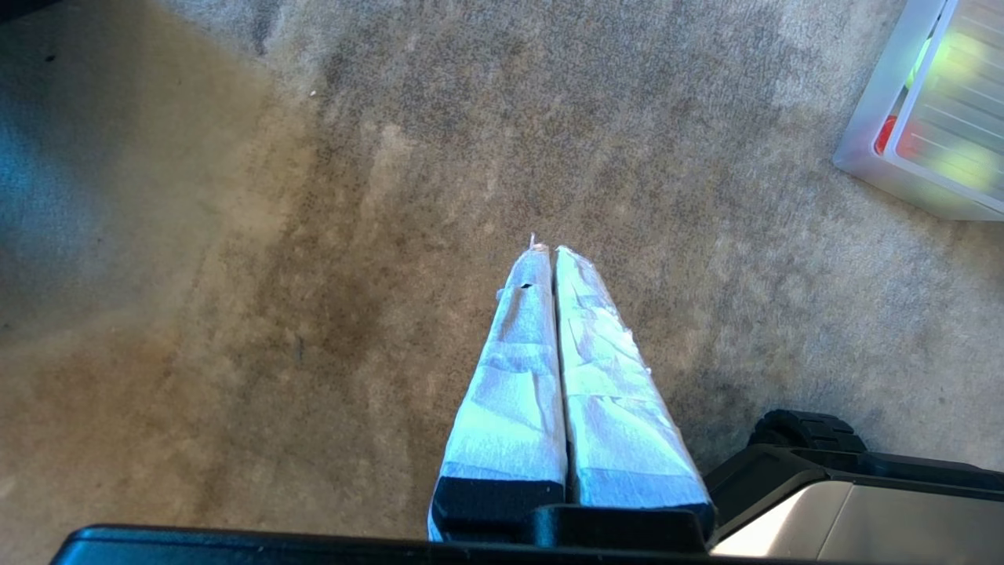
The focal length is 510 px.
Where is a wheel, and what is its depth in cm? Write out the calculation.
Pixel: (793, 428)
Opposite edges: (755, 426), (855, 434)
Apparent span = √((855 − 755)² + (434 − 426)²) = 100 px
Physical span ≈ 10.4 cm
Depth = focal length × physical span ÷ apparent span = 510 × 10.4 ÷ 100 = 53.0 cm
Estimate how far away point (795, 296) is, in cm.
58.3
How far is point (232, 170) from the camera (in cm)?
56.4
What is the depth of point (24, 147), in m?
0.559
